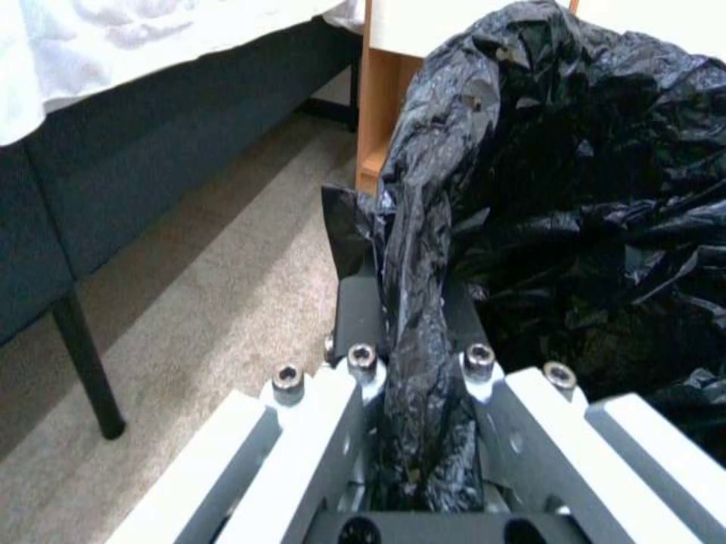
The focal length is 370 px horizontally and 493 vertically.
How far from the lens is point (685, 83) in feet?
0.451

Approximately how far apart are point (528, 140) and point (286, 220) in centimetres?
75.4

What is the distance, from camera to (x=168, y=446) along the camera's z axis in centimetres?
48.8

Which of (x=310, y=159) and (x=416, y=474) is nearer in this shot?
(x=416, y=474)

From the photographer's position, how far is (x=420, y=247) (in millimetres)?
100

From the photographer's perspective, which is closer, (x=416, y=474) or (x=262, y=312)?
(x=416, y=474)

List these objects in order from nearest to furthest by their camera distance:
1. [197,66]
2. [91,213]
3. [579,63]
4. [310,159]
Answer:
1. [579,63]
2. [91,213]
3. [197,66]
4. [310,159]

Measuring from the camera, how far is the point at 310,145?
3.706ft

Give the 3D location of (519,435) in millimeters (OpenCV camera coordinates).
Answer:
(34, 26, 78)

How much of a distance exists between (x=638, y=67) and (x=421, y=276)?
11.4 centimetres

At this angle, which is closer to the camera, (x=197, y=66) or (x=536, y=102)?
(x=536, y=102)

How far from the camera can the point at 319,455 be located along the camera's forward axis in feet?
0.230

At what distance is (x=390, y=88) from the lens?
0.994 meters

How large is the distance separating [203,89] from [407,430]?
0.516 metres

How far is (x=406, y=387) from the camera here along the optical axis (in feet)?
0.286

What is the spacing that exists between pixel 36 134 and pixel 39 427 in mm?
332

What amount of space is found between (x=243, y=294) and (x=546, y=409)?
664mm

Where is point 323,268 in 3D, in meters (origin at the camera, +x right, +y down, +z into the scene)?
(-0.078, -0.005, 0.757)

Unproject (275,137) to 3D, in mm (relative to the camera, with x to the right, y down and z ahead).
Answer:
(-267, -312, 1144)

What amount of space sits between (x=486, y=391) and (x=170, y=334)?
2.064ft

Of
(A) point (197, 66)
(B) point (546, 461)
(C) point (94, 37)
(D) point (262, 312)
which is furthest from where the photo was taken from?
(D) point (262, 312)

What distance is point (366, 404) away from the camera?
91 millimetres

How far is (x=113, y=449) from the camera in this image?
47.8 cm
